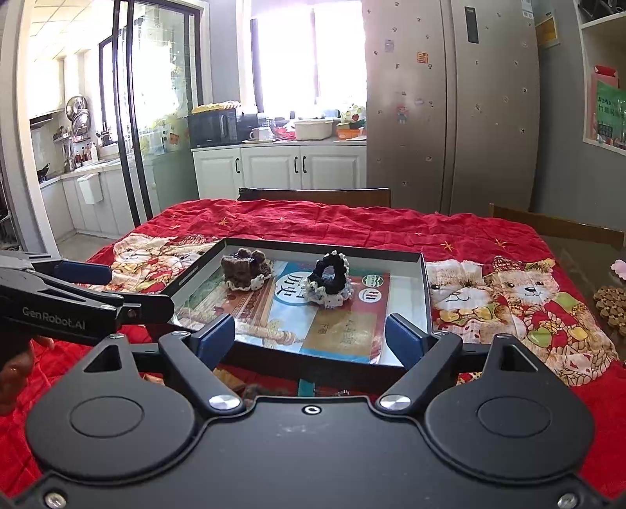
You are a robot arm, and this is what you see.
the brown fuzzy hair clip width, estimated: 2.8 inches
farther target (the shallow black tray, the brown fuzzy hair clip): The brown fuzzy hair clip
